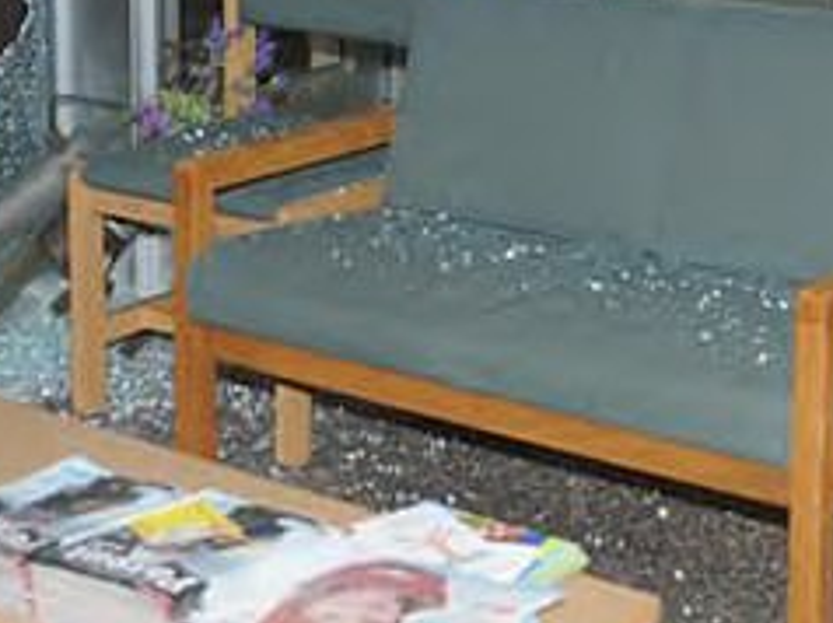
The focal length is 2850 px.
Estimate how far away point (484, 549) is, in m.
3.061
